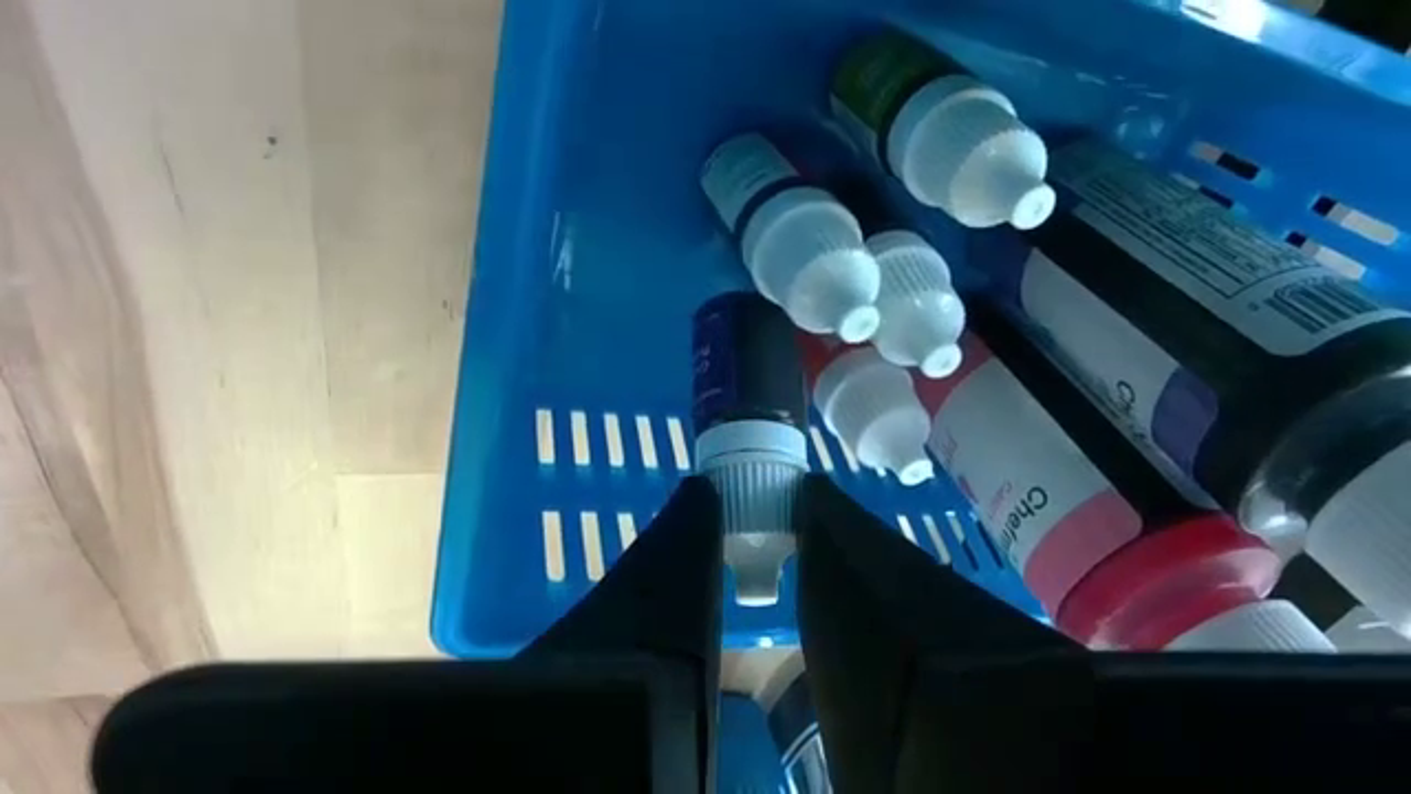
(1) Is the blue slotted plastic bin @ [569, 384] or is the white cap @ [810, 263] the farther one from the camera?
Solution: the blue slotted plastic bin
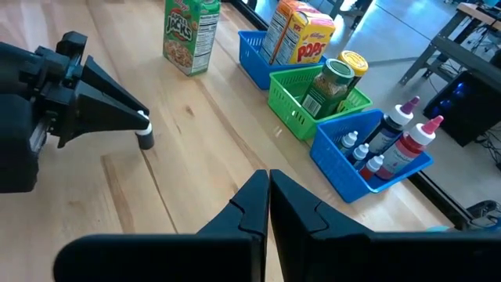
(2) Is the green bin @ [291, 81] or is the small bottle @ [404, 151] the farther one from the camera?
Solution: the green bin
